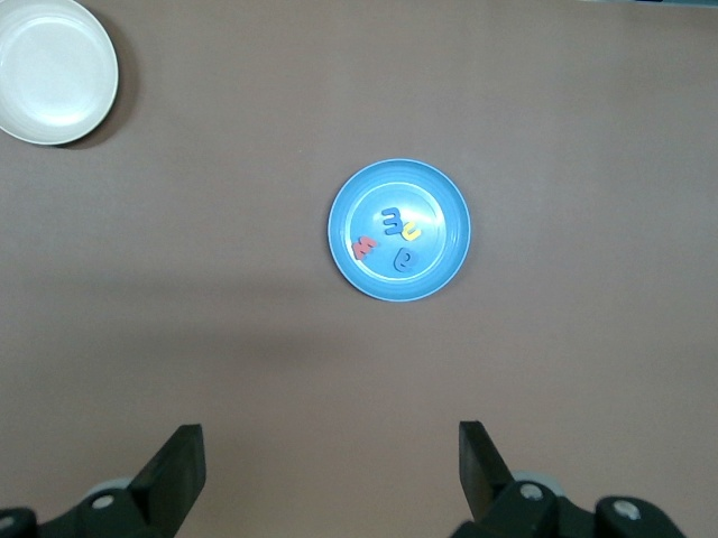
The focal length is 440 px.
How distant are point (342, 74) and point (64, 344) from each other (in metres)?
0.563

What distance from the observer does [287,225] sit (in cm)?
62.2

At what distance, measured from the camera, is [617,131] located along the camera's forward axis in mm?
613

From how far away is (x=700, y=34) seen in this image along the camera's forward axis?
1.979 feet

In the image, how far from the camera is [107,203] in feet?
2.026

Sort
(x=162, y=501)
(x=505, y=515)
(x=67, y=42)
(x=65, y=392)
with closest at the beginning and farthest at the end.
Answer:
(x=505, y=515)
(x=162, y=501)
(x=67, y=42)
(x=65, y=392)

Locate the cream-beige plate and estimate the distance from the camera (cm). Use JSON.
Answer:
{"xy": [51, 67], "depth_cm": 59.9}

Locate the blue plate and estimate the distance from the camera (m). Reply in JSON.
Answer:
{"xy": [370, 191], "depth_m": 0.614}

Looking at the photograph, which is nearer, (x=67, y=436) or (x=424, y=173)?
(x=424, y=173)

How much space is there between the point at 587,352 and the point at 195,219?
604mm

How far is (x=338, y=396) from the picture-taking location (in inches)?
25.27

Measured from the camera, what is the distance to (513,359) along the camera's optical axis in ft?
2.096

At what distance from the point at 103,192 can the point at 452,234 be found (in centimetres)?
50.1

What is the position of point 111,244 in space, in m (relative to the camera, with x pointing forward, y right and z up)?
(0.622, -0.360, 0.037)

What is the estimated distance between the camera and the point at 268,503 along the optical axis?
654mm

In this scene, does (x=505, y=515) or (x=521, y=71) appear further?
(x=521, y=71)

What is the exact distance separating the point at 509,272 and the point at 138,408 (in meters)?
0.583

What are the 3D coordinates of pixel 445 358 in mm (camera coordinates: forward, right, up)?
(638, 124, -128)

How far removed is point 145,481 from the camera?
11.4cm
